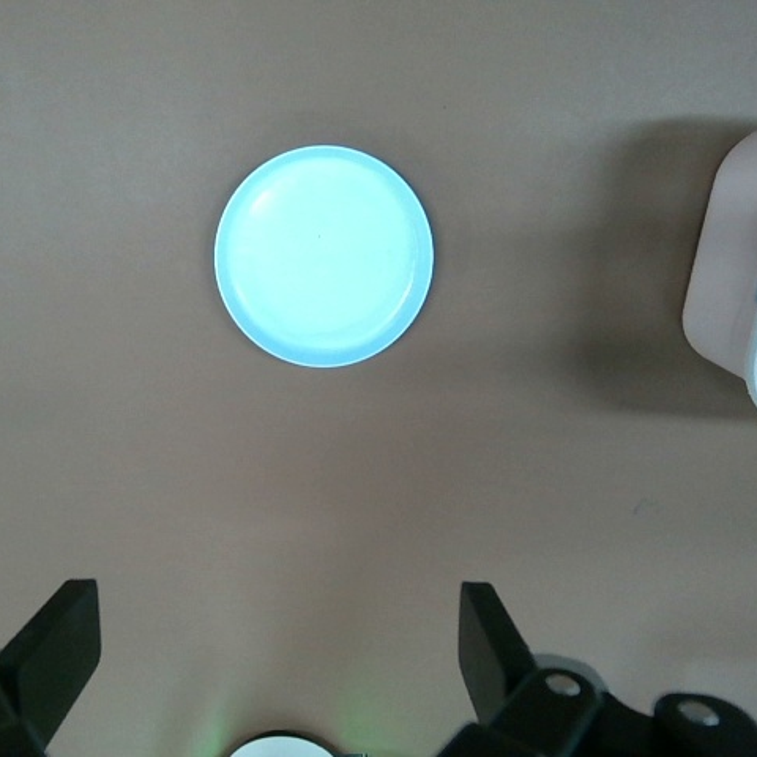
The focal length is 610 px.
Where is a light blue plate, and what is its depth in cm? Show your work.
Position in the image: (324, 253)
Edge pixels: (246, 334), (402, 178)
Apparent size = sqrt((402 - 246)^2 + (334 - 178)^2) = 221 px
Actual size: about 18.8 cm
Depth = focal length * actual size / apparent size = 610 * 18.8 / 221 = 51.9 cm
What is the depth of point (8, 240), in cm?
53.8
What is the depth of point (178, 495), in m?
0.610
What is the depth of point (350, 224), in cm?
52.3
